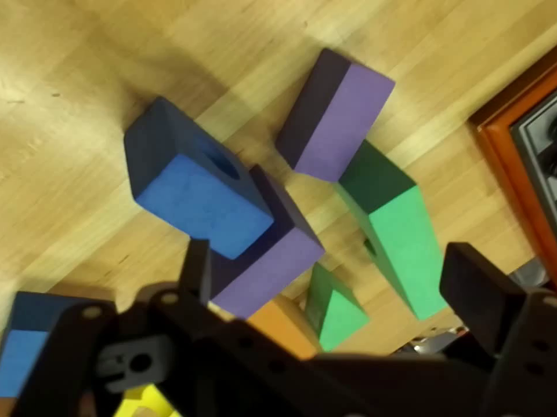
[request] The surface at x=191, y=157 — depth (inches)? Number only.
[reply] 8.3
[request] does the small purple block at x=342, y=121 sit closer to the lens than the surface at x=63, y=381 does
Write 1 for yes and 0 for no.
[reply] 0
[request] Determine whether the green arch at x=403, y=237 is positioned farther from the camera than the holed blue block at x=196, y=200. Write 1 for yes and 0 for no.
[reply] 1
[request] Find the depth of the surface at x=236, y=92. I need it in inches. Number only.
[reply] 10.9
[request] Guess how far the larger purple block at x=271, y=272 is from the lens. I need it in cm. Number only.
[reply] 27.3
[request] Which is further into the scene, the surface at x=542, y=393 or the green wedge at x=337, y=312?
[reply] green wedge at x=337, y=312
